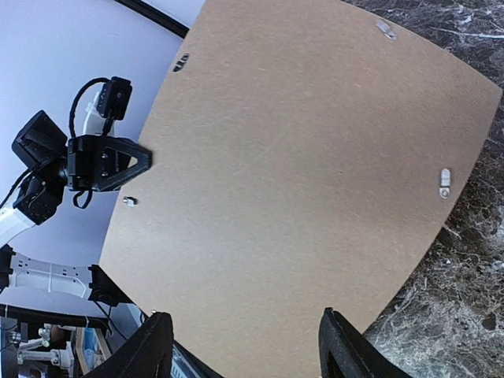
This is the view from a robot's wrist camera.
Is the small metal clip located at <382, 25> right of the gripper or left of it? Tell me briefly.
Hmm, right.
what's the forward distance to the small metal clip located at <382, 25> from the fingertips along the gripper's pointing direction
Answer in a sentence.
The small metal clip located at <382, 25> is 0.174 metres ahead.
